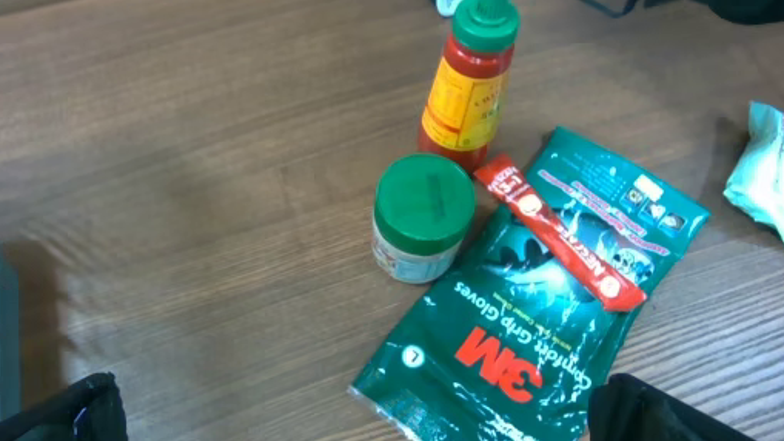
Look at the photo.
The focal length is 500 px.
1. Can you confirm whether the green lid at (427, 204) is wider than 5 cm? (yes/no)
Yes
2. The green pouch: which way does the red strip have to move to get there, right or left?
Left
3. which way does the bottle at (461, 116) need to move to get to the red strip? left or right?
Right
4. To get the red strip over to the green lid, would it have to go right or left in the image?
Left
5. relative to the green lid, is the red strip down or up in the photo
Down
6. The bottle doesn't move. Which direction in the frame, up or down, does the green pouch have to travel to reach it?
Up
